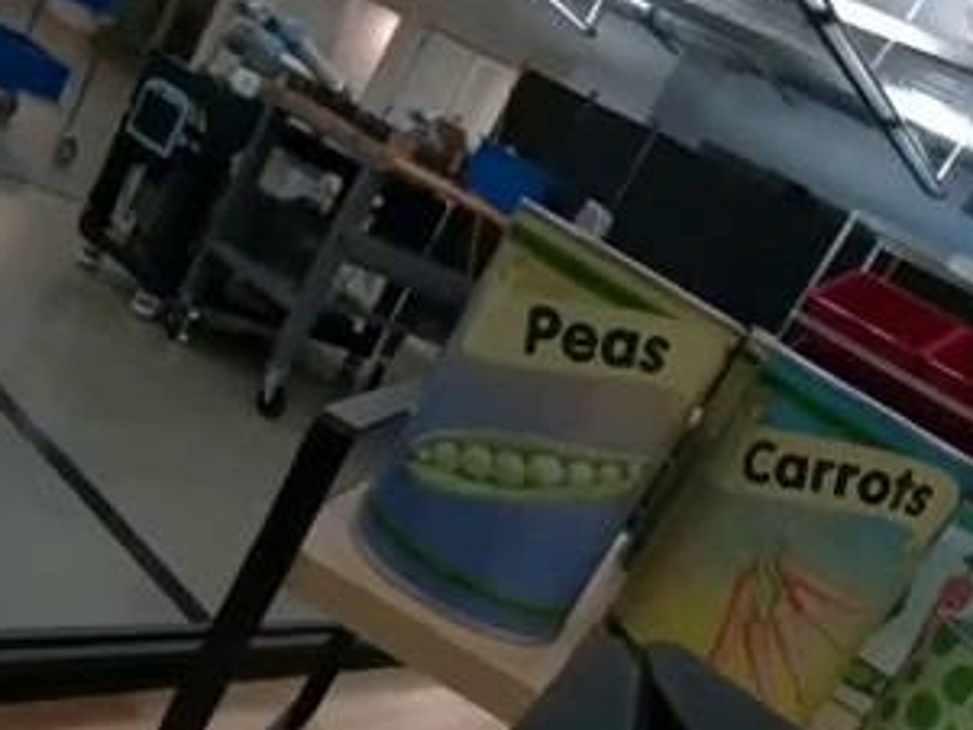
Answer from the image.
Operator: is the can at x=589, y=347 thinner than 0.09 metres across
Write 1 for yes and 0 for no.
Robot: 1
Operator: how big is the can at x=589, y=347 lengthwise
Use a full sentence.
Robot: The span of the can at x=589, y=347 along its longest direction is 0.098 metres.
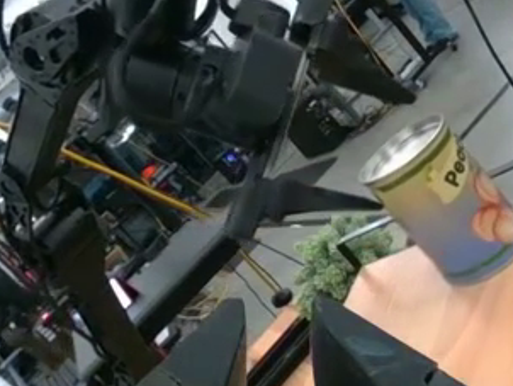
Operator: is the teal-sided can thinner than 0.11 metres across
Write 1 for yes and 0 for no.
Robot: 1
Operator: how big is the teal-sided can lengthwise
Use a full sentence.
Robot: The span of the teal-sided can along its longest direction is 0.111 metres.
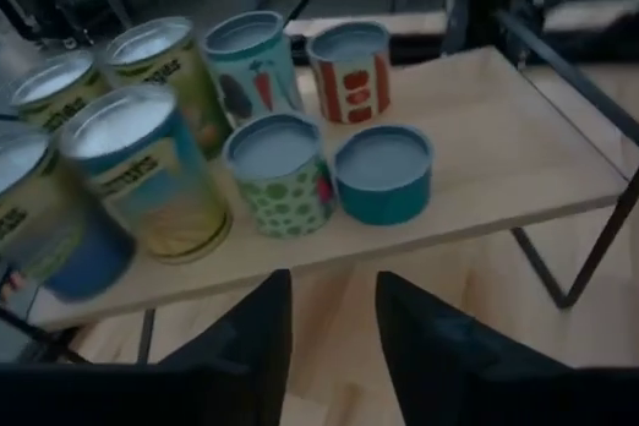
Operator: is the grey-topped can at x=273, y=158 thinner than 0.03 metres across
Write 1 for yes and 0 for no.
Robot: 0
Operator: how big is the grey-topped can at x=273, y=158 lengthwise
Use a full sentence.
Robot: The span of the grey-topped can at x=273, y=158 along its longest direction is 0.082 metres.
